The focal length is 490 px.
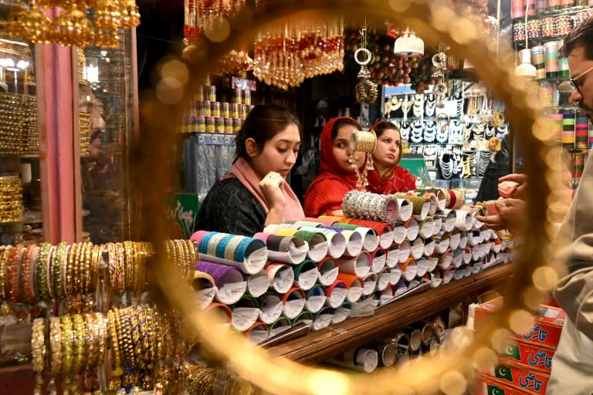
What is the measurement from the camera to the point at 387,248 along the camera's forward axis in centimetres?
107

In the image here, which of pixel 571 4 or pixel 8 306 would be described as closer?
pixel 8 306

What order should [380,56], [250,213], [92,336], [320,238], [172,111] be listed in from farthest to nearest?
[380,56] > [250,213] > [320,238] > [92,336] > [172,111]

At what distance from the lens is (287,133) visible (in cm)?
117

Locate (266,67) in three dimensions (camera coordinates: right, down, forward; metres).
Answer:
(-0.10, -0.46, 1.72)

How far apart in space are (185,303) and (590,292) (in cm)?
44

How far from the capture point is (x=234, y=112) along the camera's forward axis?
2381mm

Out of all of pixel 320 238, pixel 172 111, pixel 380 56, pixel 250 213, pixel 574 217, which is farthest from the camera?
pixel 380 56

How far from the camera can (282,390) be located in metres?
0.27

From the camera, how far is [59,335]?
40 cm

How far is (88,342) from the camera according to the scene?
16.1 inches

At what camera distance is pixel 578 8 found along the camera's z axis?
2.28 metres

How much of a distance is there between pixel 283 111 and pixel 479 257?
70 cm

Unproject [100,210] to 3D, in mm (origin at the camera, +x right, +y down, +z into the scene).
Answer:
(-321, 21, 800)

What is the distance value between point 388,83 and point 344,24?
2291 millimetres

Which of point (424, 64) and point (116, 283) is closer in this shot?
point (116, 283)

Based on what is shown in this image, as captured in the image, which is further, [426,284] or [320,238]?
[426,284]

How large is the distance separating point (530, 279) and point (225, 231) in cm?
91

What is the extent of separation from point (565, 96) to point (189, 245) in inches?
64.6

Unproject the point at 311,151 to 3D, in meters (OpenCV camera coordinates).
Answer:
(0.09, -0.28, 2.97)

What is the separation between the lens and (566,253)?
27 cm

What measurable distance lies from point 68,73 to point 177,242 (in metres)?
0.52

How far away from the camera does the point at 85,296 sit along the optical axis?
1.60 ft
